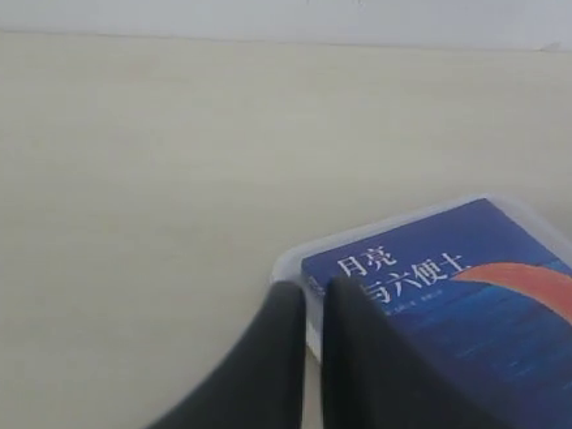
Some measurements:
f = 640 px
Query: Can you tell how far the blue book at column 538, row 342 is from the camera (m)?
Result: about 0.34 metres
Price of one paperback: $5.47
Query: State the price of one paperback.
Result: One paperback costs $5.47.
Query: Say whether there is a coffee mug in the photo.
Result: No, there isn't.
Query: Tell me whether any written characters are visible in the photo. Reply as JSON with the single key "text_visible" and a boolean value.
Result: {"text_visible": true}
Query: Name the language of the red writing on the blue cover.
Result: The writing is white, and it's Chinese.
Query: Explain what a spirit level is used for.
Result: A spirit level is used to check whether a surface is perfectly horizontal or vertical.
